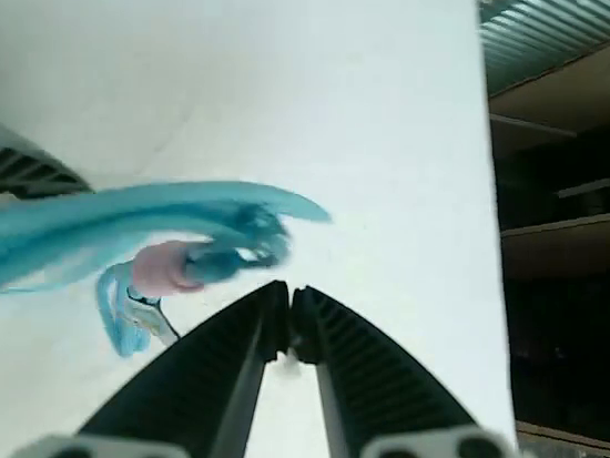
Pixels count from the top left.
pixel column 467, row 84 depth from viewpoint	507 millimeters
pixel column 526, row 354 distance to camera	1338 millimeters
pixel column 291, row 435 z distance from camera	345 millimeters
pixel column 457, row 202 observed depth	473 millimeters
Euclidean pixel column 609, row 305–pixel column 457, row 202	949 millimeters
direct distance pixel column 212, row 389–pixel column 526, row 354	1419 millimeters
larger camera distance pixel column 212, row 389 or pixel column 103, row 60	pixel column 103, row 60
